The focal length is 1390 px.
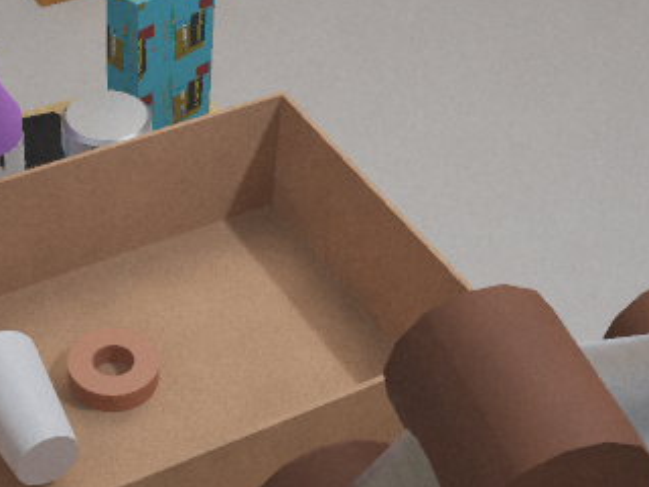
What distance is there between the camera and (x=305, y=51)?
2642mm

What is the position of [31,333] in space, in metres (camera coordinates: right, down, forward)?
(-0.229, 0.071, 1.078)

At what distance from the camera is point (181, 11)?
3.862 feet

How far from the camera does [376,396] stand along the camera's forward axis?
0.930 meters

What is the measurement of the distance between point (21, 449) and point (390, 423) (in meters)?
0.252

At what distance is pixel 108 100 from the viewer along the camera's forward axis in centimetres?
113.2

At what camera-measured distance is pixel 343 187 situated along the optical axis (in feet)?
3.613

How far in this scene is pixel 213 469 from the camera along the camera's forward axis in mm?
880

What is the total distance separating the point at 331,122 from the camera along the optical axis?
2488 mm

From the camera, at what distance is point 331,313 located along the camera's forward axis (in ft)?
3.699

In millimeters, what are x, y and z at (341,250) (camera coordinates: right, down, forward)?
(14, 6, 1137)
